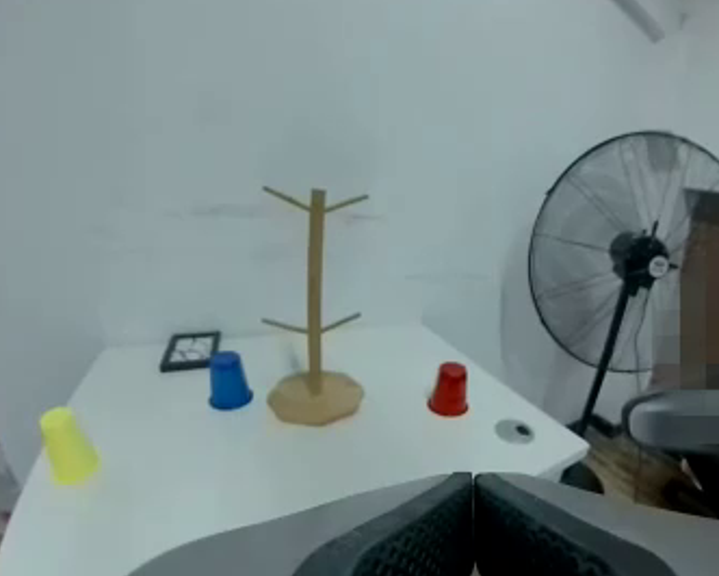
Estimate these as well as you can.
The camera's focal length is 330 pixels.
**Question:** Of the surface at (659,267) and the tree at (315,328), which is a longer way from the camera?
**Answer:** the surface at (659,267)

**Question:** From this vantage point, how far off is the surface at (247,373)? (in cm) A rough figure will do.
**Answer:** about 65 cm

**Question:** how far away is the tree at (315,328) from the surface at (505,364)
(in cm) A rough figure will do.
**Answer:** about 88 cm

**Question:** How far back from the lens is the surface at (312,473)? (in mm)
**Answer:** about 405 mm

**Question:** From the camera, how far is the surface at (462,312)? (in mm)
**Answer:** about 998 mm

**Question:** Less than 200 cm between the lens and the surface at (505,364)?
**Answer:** yes

